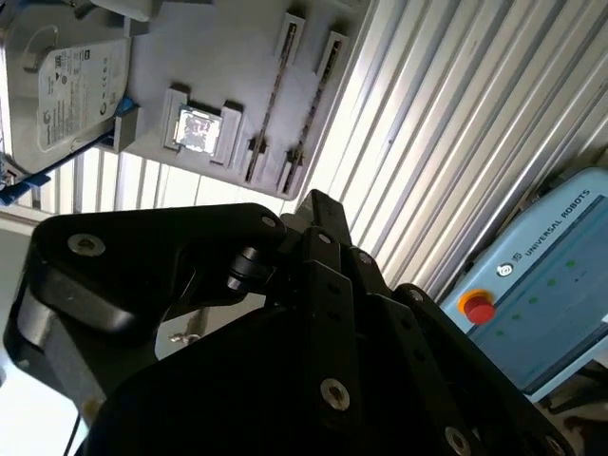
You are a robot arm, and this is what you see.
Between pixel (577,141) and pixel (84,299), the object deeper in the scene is pixel (577,141).
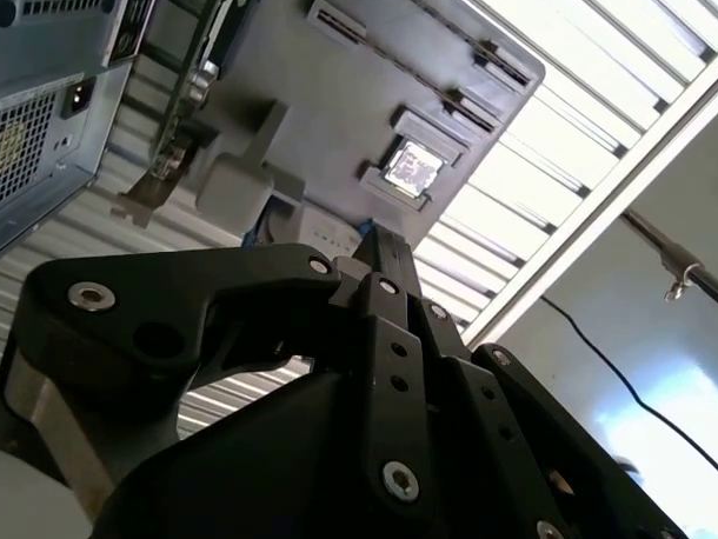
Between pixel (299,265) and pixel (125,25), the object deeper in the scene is pixel (125,25).
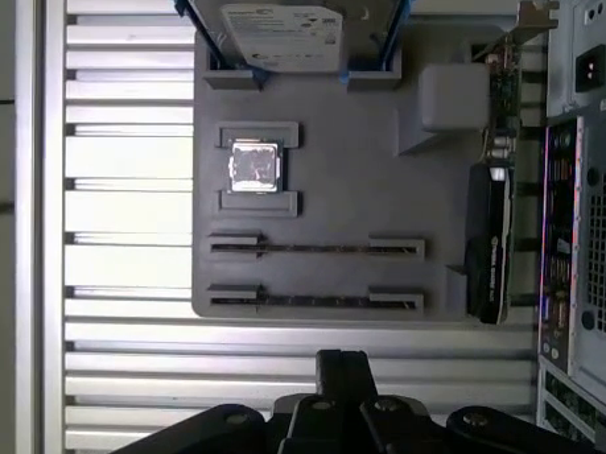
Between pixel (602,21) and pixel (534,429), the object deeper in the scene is pixel (602,21).
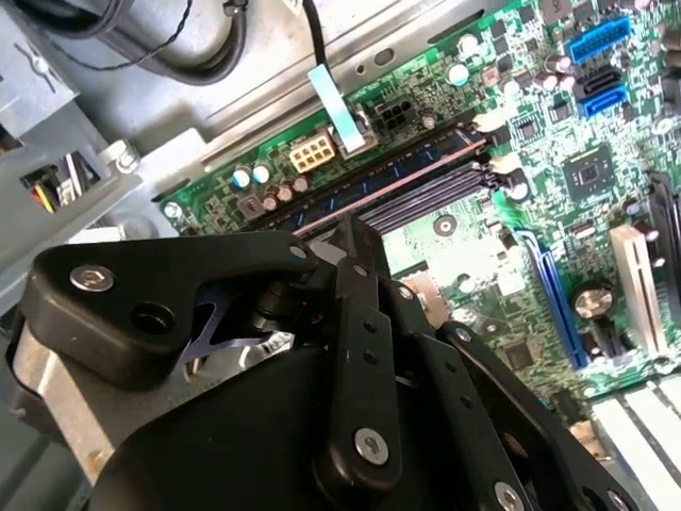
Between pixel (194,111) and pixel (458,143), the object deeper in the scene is pixel (194,111).
